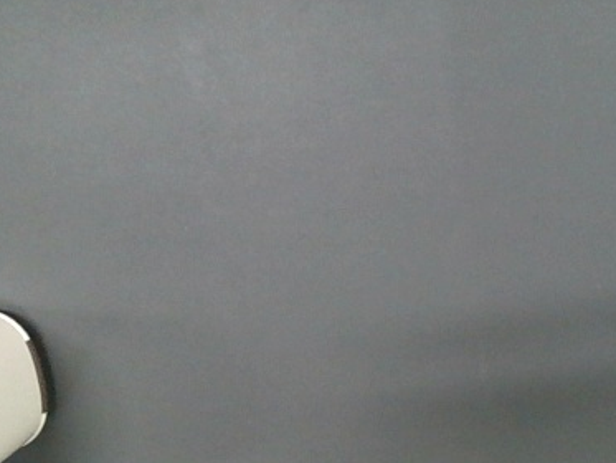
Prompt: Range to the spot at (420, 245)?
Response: 562 mm.

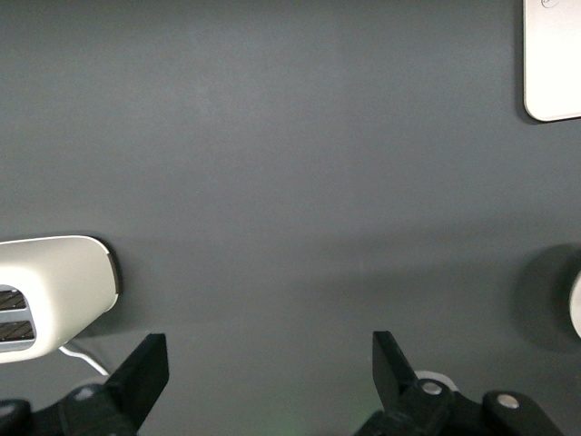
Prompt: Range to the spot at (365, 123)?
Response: 536 mm.

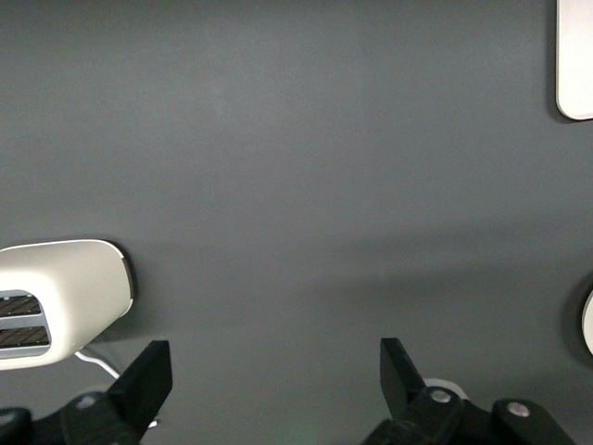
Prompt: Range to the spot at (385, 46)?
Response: 503 mm.

